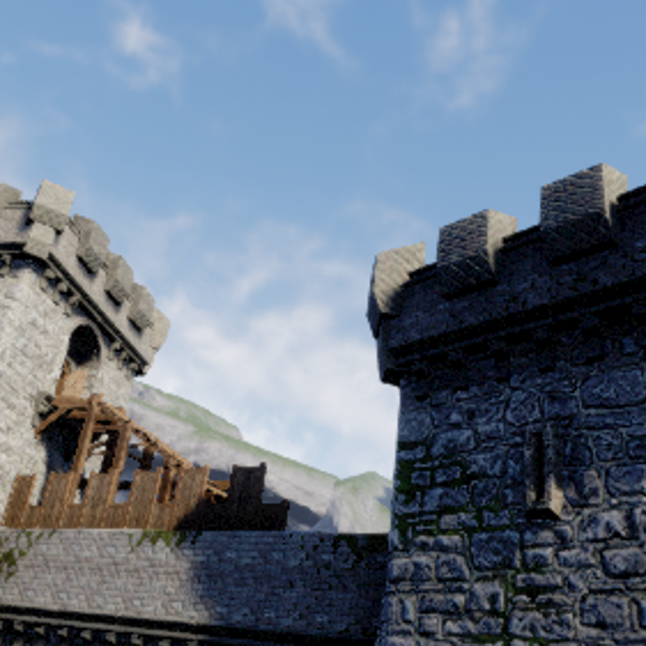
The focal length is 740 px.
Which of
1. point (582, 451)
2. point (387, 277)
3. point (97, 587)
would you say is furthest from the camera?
point (97, 587)

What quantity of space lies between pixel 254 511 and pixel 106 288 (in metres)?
15.0

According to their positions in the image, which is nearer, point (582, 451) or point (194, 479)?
point (582, 451)

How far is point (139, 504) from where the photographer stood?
23.1 metres

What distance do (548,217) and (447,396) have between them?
14.5ft

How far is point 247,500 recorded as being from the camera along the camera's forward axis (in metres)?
21.4

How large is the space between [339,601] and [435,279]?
27.0 feet

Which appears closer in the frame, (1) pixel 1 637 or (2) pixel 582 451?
(2) pixel 582 451

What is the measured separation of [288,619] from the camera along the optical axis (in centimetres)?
1826

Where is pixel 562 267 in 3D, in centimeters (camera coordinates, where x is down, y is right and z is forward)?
(-109, 486, 1586)

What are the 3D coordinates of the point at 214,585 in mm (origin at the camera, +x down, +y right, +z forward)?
(7240, -3024, 19679)

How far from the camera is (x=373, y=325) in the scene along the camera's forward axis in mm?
19285

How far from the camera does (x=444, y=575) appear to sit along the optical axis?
48.9 feet

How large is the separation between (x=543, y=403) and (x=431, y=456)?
2740 millimetres

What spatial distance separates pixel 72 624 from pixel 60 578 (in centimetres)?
162

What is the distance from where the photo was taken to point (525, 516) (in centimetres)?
1437

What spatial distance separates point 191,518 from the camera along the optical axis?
21.9m

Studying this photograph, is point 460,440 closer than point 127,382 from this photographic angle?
Yes

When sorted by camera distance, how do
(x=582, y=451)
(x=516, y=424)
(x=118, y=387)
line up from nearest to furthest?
1. (x=582, y=451)
2. (x=516, y=424)
3. (x=118, y=387)

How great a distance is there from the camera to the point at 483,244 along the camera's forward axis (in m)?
16.9

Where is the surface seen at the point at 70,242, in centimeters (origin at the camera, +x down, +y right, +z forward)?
(-323, -1046, 2949)

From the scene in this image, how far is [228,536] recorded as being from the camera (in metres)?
20.3

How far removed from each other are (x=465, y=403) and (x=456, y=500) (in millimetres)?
2183
